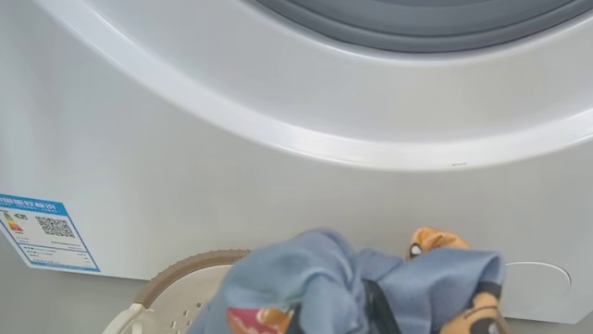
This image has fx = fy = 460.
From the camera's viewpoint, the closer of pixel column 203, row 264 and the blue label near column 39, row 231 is pixel column 203, row 264.
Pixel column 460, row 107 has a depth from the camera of 0.286 m.
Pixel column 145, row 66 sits 0.276 m from the camera.
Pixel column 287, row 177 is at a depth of 0.326 m.
